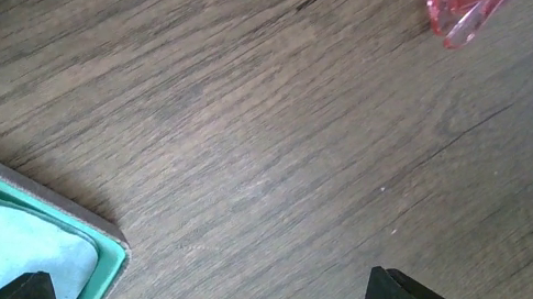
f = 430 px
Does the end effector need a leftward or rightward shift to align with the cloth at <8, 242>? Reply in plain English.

Horizontally, the cloth at <8, 242> is offset from the gripper to the left.

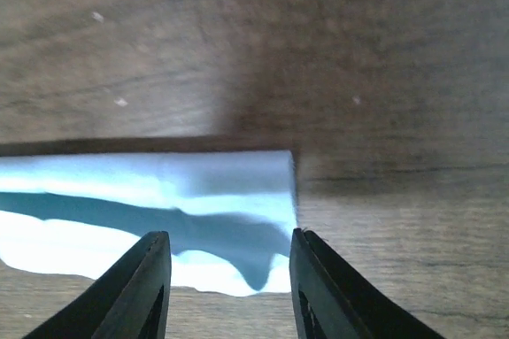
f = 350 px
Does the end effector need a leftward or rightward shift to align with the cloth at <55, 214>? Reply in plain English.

Horizontally, the cloth at <55, 214> is offset from the gripper to the left.

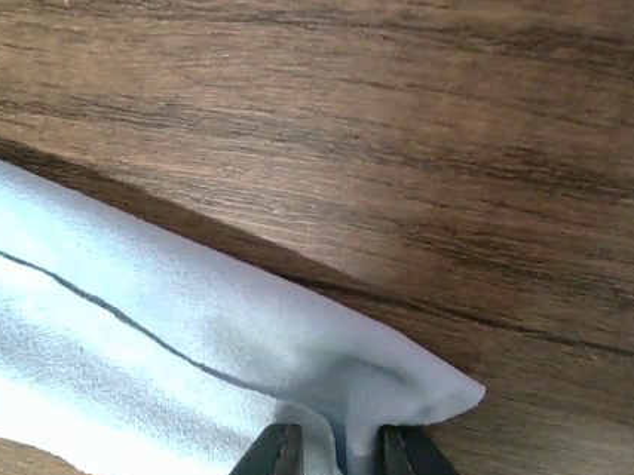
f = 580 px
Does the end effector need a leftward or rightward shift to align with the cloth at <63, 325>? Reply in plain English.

Horizontally, the cloth at <63, 325> is offset from the gripper to the left.

